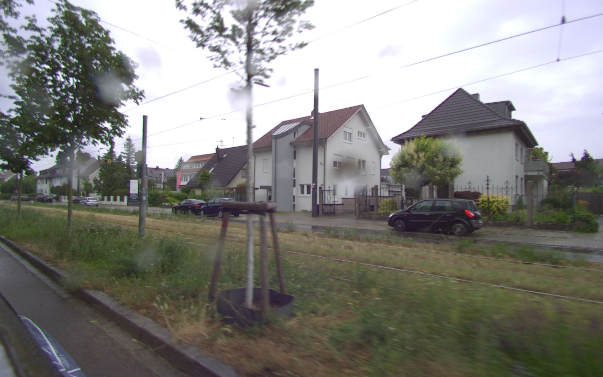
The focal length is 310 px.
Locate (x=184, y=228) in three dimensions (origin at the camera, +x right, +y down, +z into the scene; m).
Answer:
(-5.03, 1.77, 13.98)

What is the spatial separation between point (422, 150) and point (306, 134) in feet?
46.4

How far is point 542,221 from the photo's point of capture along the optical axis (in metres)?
15.7

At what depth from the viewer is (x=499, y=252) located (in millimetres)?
8445

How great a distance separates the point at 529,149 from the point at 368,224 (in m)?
22.0

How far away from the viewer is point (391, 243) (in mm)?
10615

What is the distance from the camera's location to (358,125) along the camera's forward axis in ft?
114

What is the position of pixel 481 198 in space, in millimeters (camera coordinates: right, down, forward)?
(12309, 713, 20882)

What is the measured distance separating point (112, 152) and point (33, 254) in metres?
57.5

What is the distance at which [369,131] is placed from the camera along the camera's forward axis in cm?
3632

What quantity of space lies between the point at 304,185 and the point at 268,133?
11.1 m

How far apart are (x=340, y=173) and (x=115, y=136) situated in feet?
78.3

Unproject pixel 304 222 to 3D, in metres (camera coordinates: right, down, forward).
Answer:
(0.51, 2.26, 20.60)

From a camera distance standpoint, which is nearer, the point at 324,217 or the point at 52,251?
the point at 52,251

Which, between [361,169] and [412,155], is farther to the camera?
[361,169]

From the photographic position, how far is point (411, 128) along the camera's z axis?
90.6 ft

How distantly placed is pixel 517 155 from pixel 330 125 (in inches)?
635

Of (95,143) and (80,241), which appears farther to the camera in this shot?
(95,143)

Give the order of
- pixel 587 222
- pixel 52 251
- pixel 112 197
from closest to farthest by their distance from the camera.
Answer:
pixel 52 251 < pixel 587 222 < pixel 112 197

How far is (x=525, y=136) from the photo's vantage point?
25.1 metres

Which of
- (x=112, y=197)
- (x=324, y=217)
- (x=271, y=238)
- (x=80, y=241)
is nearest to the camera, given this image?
(x=80, y=241)

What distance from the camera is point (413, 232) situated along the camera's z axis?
14.9 meters

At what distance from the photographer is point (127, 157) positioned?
54646 mm
